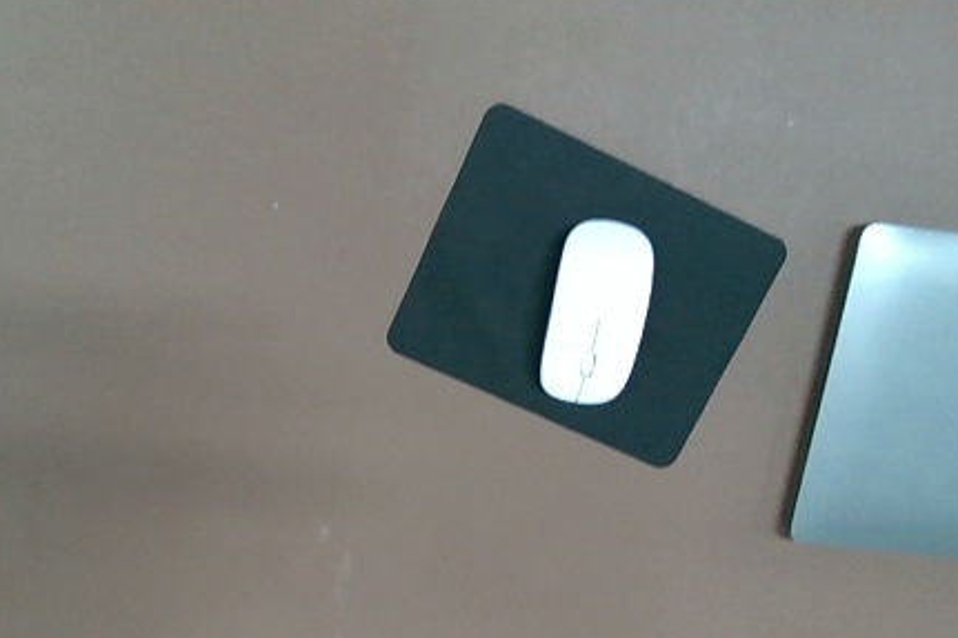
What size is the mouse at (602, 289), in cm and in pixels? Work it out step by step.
True span: about 11.4 cm
Endpoints: (580, 403), (616, 220)
Span in pixels = sqrt((616 - 580)^2 + (403 - 220)^2) = 187 px
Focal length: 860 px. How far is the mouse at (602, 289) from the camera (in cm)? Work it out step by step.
Depth = focal length * true span / span in pixels = 860 * 11.4 / 187 = 52.4 cm
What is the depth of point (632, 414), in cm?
56.2
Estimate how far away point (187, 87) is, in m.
0.504
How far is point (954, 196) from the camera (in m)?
0.531
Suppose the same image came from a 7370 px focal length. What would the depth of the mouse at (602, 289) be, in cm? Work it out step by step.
Depth = focal length * true span / span in pixels = 7370 * 11.4 / 187 = 449.3 cm
